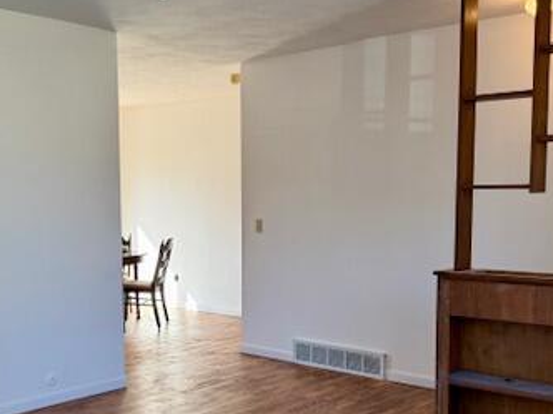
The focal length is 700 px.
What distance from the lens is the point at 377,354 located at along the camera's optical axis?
17.8 feet

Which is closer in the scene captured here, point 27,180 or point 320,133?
point 27,180

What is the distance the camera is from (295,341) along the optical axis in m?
5.94

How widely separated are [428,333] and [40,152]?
10.0 feet

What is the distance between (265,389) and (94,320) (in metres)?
1.36

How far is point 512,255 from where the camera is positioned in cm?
486

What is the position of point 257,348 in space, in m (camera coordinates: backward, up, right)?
(-6.24, -1.28, -0.18)

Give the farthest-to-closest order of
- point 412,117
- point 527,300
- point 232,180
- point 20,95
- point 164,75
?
point 232,180
point 164,75
point 412,117
point 20,95
point 527,300

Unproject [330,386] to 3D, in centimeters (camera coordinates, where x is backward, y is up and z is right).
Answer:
(-522, -135, 40)

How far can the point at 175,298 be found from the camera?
8.99 metres

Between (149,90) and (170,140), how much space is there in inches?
49.9

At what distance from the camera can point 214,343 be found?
6.73 metres

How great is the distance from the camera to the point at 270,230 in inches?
242

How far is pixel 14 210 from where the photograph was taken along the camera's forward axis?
4400mm

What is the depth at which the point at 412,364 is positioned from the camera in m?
5.27

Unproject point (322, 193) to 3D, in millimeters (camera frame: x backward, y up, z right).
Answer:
(-5801, 103, 364)

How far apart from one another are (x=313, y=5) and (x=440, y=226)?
5.92 ft

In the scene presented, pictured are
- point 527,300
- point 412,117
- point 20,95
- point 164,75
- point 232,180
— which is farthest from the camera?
point 232,180

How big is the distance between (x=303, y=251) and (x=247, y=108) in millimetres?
1394

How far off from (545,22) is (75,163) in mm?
2997

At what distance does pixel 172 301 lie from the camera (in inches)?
356

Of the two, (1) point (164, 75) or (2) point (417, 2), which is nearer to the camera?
(2) point (417, 2)

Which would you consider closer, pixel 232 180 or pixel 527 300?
pixel 527 300
